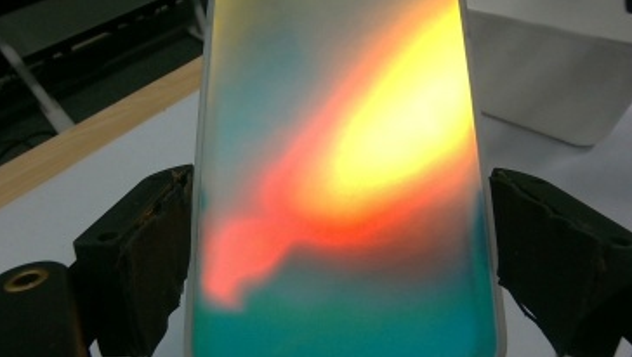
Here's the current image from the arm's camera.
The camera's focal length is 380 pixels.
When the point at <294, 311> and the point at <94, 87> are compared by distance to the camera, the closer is the point at <294, 311>.
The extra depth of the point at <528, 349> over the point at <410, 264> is 132mm.
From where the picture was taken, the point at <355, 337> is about 78mm away.
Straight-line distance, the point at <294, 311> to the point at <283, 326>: 4mm.
